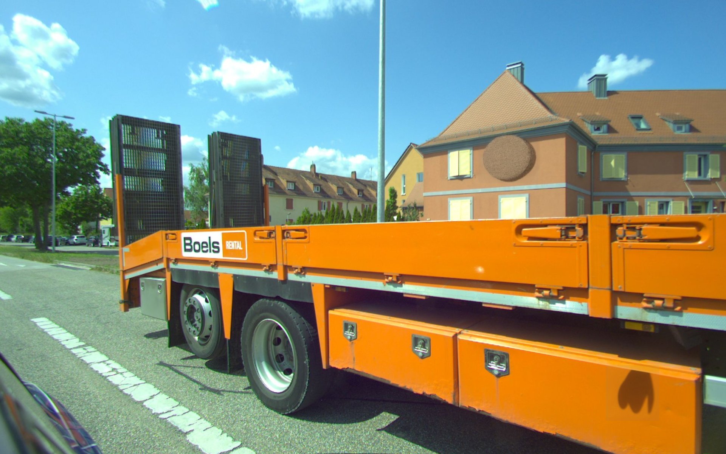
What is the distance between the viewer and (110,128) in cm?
561

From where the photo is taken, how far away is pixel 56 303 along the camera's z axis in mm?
8340

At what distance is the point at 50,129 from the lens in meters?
33.0

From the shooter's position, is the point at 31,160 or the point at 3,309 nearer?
the point at 3,309

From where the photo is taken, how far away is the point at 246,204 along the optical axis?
6940 millimetres

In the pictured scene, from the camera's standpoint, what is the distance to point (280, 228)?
293cm

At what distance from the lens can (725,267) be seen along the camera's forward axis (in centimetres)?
132

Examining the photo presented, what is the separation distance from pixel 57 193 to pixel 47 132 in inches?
226

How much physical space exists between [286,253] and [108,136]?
4.35 m

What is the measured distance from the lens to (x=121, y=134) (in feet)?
18.0

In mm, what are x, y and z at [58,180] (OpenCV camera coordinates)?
(-23079, -3389, 29138)

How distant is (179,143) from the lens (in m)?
6.01

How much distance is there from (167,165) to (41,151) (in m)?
38.8

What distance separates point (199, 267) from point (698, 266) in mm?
3915

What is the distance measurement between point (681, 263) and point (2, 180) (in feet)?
123

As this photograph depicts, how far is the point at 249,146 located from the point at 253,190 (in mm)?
785

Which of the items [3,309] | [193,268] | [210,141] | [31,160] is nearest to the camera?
[193,268]

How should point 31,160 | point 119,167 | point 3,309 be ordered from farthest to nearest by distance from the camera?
point 31,160 > point 3,309 > point 119,167

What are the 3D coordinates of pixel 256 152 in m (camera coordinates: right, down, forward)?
(-1.90, -1.34, 7.14)

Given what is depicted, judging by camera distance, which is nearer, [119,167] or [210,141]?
[119,167]

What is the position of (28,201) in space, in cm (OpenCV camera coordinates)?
(-2859, -206, 3276)

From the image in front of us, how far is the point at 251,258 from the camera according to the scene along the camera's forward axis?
10.5 feet

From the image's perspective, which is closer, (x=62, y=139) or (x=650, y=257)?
(x=650, y=257)
